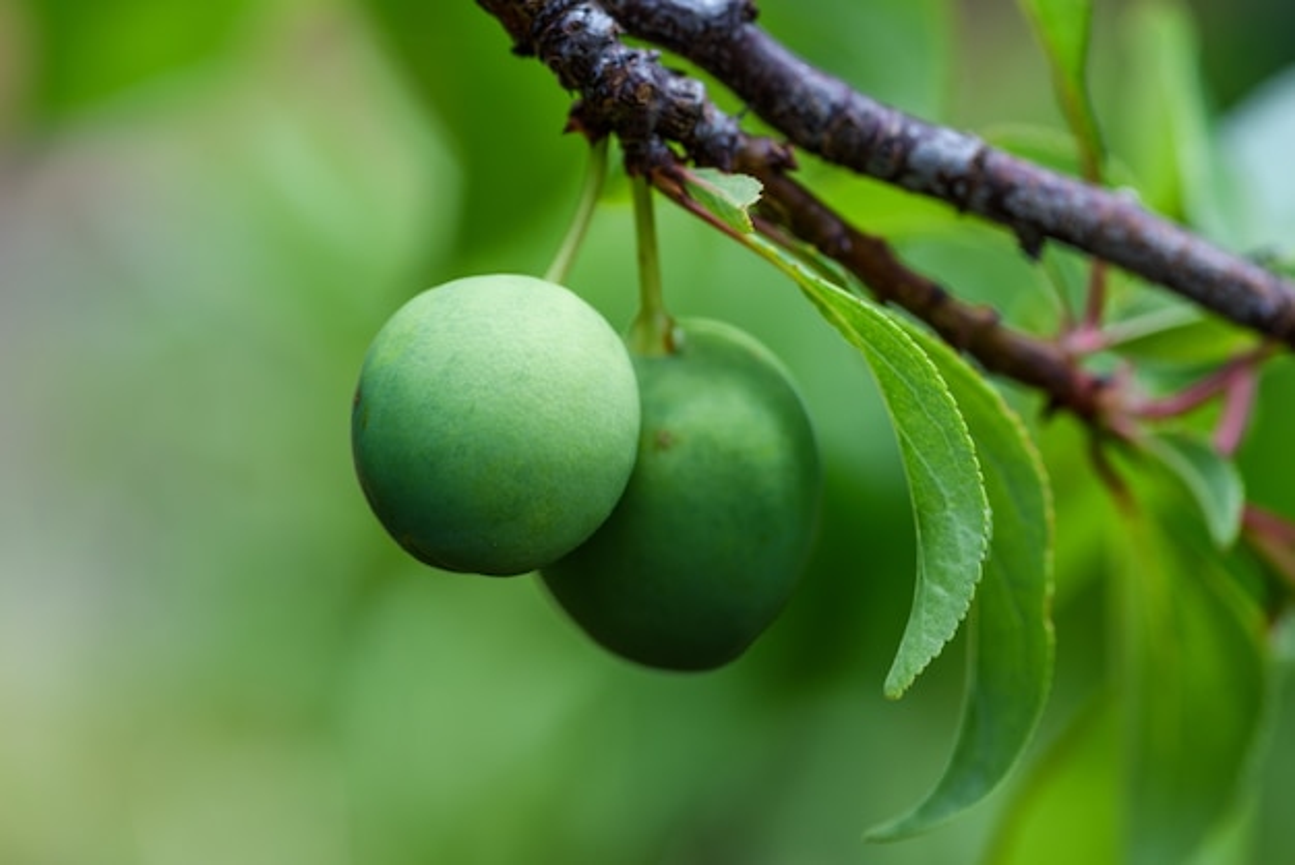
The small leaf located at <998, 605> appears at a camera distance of 9 in.
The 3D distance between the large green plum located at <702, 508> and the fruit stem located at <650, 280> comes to 1 in.
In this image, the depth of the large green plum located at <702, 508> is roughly 8 in.
